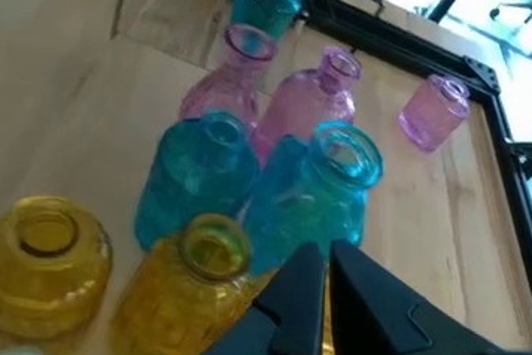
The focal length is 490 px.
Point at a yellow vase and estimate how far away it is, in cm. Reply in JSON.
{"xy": [42, 255], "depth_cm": 20.6}
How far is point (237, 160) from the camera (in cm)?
28.2
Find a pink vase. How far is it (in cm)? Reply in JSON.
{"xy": [310, 102], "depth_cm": 33.4}
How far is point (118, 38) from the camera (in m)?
0.439
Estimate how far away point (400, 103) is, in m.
0.649
